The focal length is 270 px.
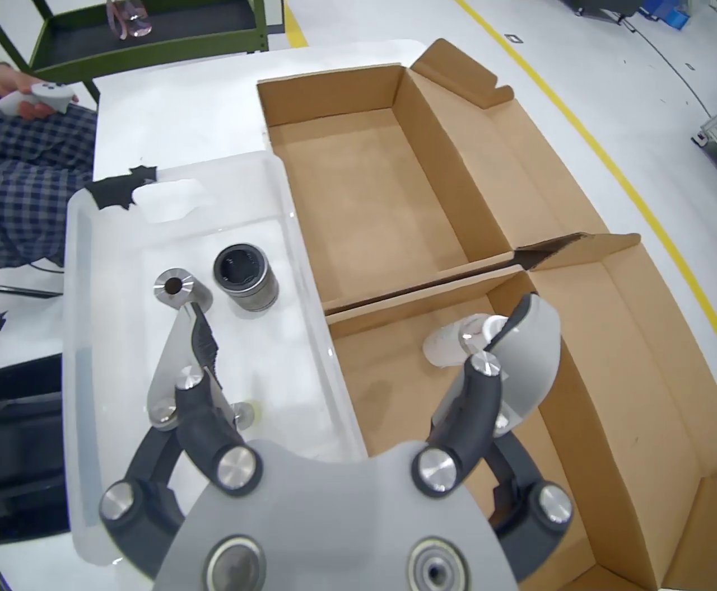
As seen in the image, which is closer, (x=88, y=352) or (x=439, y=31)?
(x=88, y=352)

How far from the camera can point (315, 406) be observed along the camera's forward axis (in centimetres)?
27.7

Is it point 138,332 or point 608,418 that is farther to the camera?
point 138,332

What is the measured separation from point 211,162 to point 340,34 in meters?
1.926

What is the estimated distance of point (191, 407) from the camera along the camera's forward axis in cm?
7.5

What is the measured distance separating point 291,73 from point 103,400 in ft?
1.792

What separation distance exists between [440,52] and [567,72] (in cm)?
231.5

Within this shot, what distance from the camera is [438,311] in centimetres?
31.8

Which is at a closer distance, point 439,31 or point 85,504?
point 85,504

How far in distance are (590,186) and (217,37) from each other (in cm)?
174.1

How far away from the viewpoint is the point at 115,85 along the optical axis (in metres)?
0.418

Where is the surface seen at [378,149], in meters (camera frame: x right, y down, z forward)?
(0.043, -0.202, 0.400)

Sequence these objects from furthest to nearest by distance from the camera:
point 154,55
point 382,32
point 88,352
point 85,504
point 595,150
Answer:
1. point 382,32
2. point 595,150
3. point 154,55
4. point 88,352
5. point 85,504

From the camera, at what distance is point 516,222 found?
0.997 ft

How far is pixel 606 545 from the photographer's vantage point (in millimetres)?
221

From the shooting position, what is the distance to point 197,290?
27.0cm

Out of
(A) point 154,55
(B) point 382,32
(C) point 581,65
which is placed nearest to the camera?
(A) point 154,55

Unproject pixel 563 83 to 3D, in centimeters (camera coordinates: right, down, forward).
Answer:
(146.4, -136.9, 167.6)

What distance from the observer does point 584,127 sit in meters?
1.507

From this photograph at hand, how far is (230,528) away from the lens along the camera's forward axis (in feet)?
0.158

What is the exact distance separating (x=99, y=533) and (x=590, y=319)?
47.5 centimetres

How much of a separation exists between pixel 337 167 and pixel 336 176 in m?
0.017

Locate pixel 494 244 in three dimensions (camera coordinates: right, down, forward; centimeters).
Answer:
(16.3, -4.4, 29.7)
